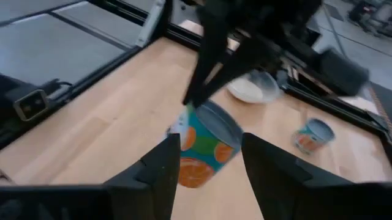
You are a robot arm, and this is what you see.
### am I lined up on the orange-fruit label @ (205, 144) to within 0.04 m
yes

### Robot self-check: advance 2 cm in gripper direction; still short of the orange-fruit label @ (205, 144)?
yes

